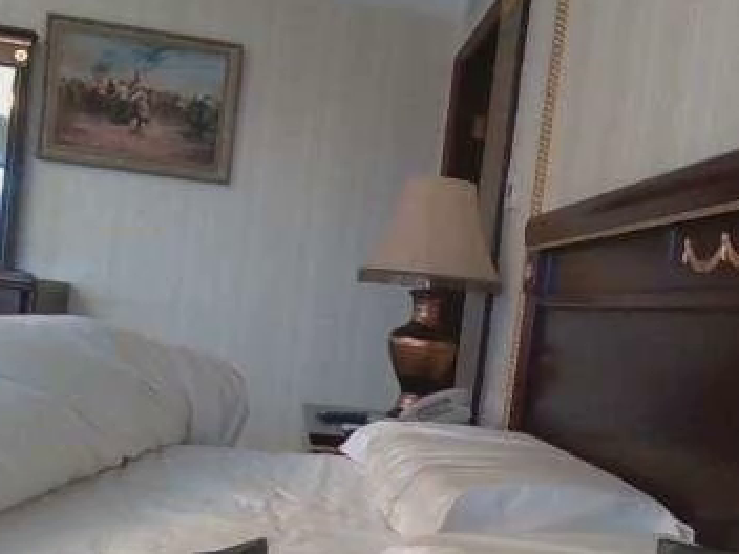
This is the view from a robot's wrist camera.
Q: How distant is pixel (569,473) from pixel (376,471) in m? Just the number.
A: 0.39
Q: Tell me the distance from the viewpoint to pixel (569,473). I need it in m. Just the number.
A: 1.28
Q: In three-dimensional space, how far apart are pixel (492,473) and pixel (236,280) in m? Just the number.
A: 2.58
